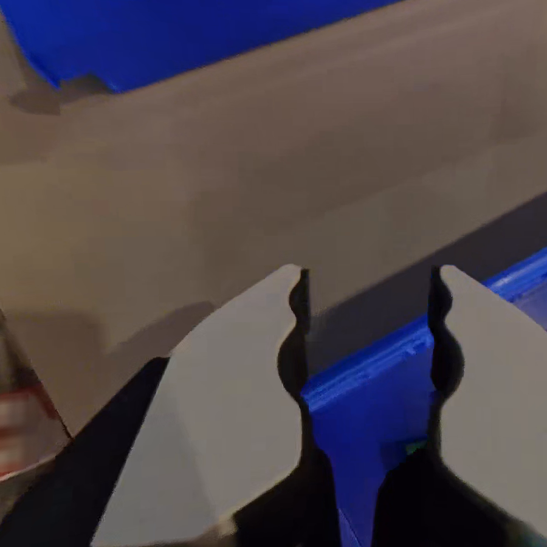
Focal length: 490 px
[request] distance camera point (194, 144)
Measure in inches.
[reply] 10.9in.
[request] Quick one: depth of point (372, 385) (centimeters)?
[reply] 23.8cm.
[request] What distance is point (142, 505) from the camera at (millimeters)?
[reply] 70mm.
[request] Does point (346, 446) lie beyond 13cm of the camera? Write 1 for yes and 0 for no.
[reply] 1
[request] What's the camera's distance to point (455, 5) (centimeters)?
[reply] 27.3cm.
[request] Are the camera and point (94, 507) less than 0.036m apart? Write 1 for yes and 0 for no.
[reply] 0
